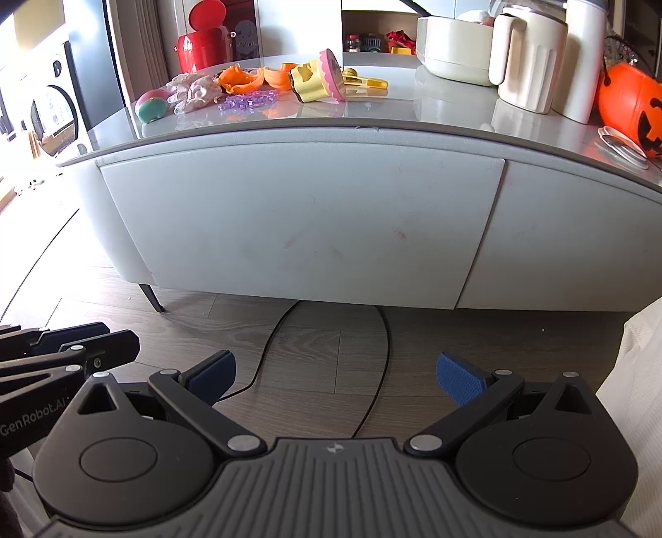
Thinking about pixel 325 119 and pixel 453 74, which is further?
pixel 453 74

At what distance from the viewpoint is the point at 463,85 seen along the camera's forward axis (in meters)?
0.35

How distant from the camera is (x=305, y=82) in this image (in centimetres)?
23.5

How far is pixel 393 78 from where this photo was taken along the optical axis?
34.0 centimetres

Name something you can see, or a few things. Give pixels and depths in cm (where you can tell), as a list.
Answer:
- yellow cupcake toy (318, 83): 23.4 cm
- closed drawer (298, 223)
- looping black cable (388, 352)

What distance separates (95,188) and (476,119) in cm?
43.8

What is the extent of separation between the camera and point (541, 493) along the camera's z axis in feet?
0.12

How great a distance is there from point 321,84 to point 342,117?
5.1 centimetres

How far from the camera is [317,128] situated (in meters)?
0.23

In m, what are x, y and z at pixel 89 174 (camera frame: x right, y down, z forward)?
(-0.304, -0.137, 0.264)

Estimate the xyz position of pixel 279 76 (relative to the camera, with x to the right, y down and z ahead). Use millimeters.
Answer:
(-65, -231, 277)

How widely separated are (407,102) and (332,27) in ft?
4.19

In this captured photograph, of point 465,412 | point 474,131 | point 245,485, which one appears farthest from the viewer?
point 474,131

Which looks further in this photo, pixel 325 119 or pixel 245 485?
pixel 325 119

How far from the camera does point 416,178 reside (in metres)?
0.26

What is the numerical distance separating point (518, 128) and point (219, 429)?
328mm

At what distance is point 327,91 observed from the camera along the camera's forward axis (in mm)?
239

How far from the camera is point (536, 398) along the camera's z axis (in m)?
0.07
